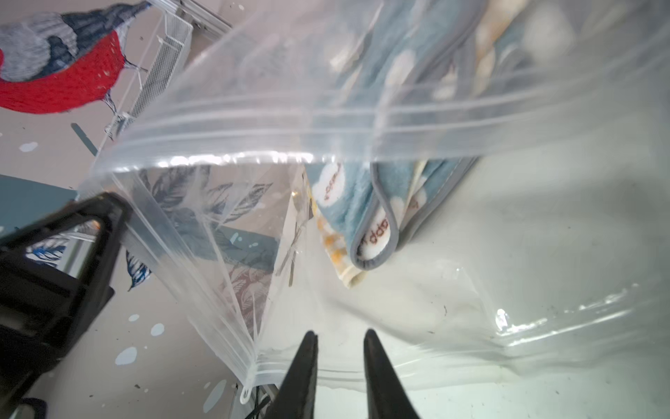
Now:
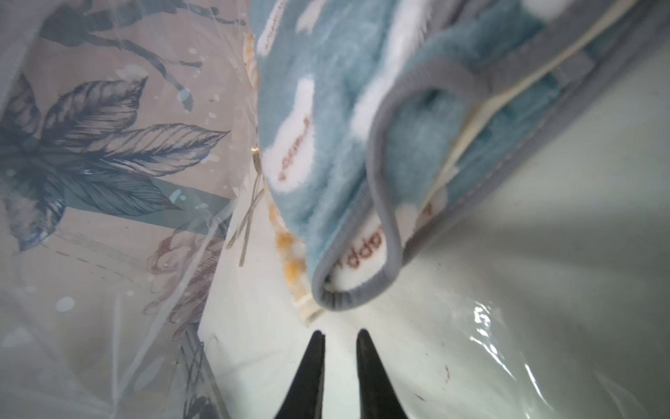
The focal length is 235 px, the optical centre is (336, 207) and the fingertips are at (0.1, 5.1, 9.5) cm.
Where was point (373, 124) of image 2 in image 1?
[371, 158]
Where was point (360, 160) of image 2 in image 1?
[369, 178]
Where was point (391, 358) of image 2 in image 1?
[408, 313]
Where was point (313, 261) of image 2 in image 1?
[349, 241]
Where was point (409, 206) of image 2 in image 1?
[397, 198]
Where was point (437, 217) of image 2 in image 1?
[421, 208]
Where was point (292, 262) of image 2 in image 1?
[336, 251]
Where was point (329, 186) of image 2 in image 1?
[355, 195]
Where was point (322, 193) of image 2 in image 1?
[351, 200]
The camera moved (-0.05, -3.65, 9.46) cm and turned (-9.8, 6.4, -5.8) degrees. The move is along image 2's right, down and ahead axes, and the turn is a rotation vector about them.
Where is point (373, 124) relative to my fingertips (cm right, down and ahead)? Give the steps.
Match in image 1: (371, 158)
Lens distortion: small
Without the rotation = (371, 158) rotated by (9.8, -6.4, 5.8) degrees = (353, 118)
Disparity in x = 353 − 373 = -20 px
Pixels from centre = 353 − 336 = 17 px
Depth = (focal length × move right − pixels from centre × move ahead) / disparity = (235 × (-0.05) − 17 × 9.46) / (-20) = (-11.75 − 160.82) / (-20) = -172.57 / (-20) = 8.6 cm
Right of the camera ≈ 1.4 cm
Down from the camera ≈ -2.8 cm
From the fingertips = (right, down, depth) − fingertips = (1.4, -2.8, 8.6) − (0.1, 5.1, 9.5) = (1.3, -7.9, -0.9) cm
If I closed now, would that point be between the fingertips? no
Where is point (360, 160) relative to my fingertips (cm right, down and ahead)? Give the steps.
Match in image 1: (369, 178)
Lens distortion: small
Without the rotation = (369, 178) rotated by (9.8, -6.4, 5.8) degrees = (348, 139)
Disparity in y = 139 − 160 = -21 px
Pixels from centre = 139 − 207 = -68 px
Depth = (focal length × move down − pixels from centre × move ahead) / disparity = (235 × (-3.65) − (-68) × 9.46) / (-21) = (-857.75 − (-643.28)) / (-21) = -214.47 / (-21) = 10.2 cm
Right of the camera = (x − centre x) × depth / focal length = (360 − 336) × 10.2 / 235 = 1.0 cm
Down from the camera = (y − centre y) × depth / focal length = (160 − 207) × 10.2 / 235 = -2.0 cm
From the fingertips = (right, down, depth) − fingertips = (1.0, -2.0, 10.2) − (0.1, 5.1, 9.5) = (0.9, -7.1, 0.7) cm
If I closed now, would that point be between the fingertips? no
